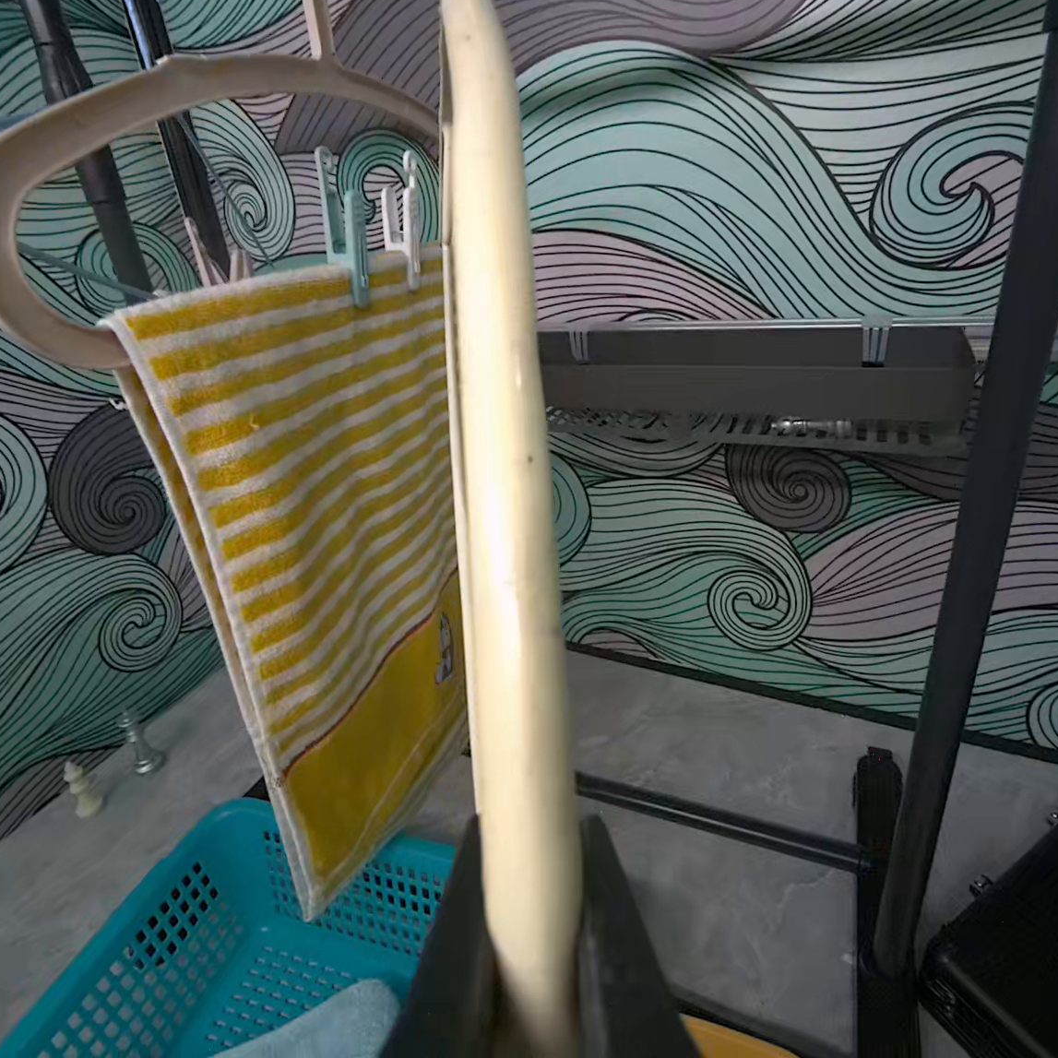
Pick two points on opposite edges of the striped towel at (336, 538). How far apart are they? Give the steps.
Actual span ~ 33.8 cm
Endpoints: (269, 276), (408, 814)
Apparent span = sqrt((408 - 269)**2 + (814 - 276)**2) = 556 px
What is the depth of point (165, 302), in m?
0.252
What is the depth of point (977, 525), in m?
0.292
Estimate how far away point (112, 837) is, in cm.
62.9
